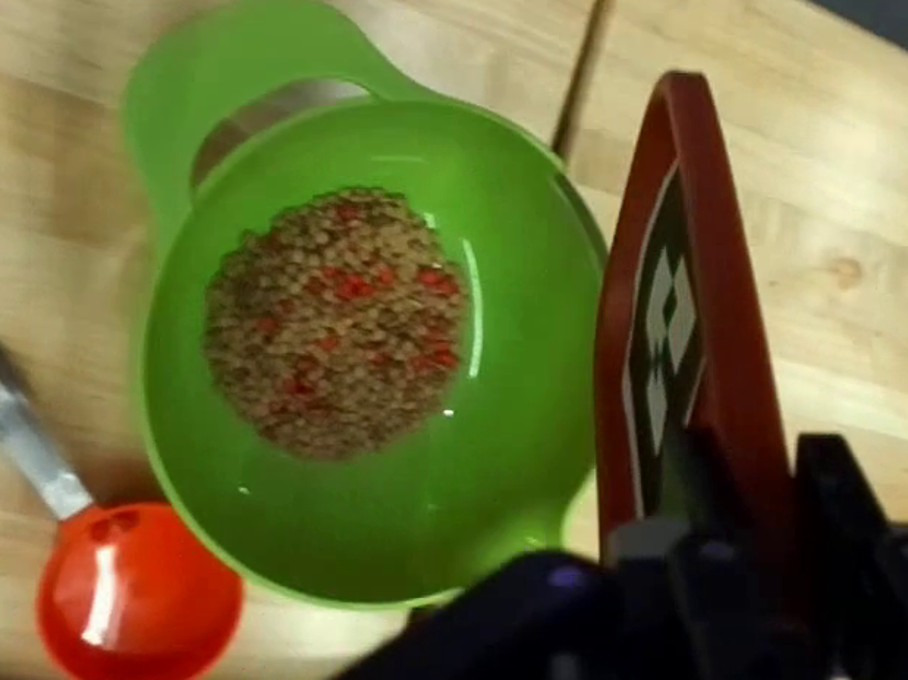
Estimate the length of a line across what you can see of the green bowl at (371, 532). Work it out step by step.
Actual size ≈ 20.8 cm
Edge pixels: (352, 22), (388, 606)
Size in pixels = √((388 - 352)² + (606 - 22)²) = 585 px
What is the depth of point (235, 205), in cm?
39.2
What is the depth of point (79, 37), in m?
0.39
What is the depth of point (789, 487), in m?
0.16
